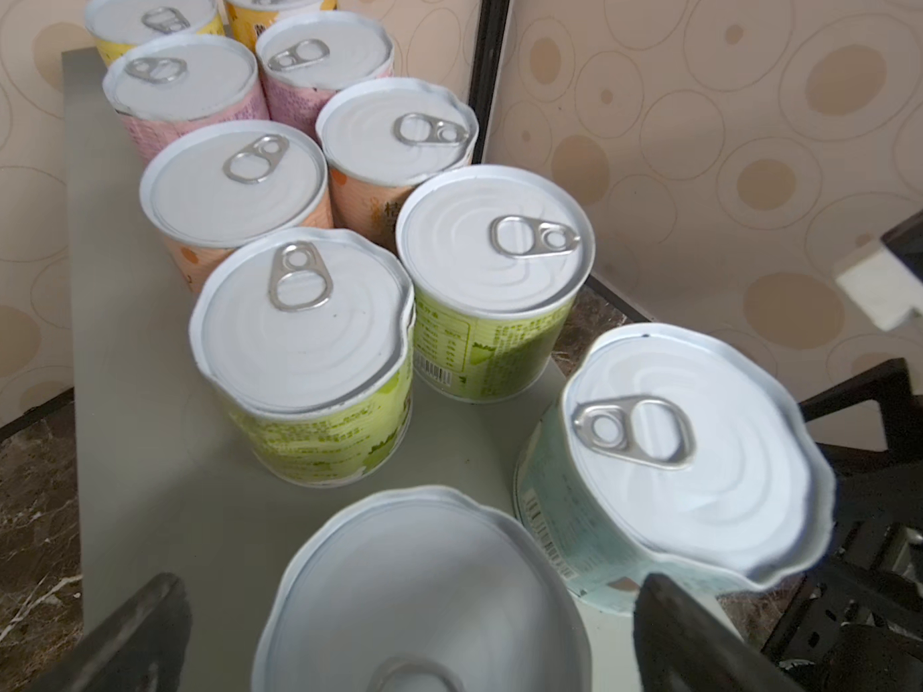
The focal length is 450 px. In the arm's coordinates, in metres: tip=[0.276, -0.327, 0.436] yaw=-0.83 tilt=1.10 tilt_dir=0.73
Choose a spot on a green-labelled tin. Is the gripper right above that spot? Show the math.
Green-labelled tin: at (493, 230)
Going straight down, the gripper lands at: (404, 614)
Offset right in the picture ≈ 0.035 m
Offset up in the picture ≈ 0.123 m
Picture right, in the arm's axes = (cos(yaw), sin(yaw)) = (cos(-0.83), sin(-0.83)) = (0.675, -0.738)
Picture up, in the arm's axes = (-sin(yaw), cos(yaw)) = (0.738, 0.675)
Move = offset right × picture right + offset up × picture up = 0.035 × (0.675, -0.738) + 0.123 × (0.738, 0.675) = (0.114, 0.057) m
Target = tip + move = (0.276, -0.327) + (0.114, 0.057) = (0.390, -0.270) m
Distance to move = √(0.114² + 0.057²) = 0.127 m
Lined up (within 0.02 m)? 0.127 ≥ 0.02, so no
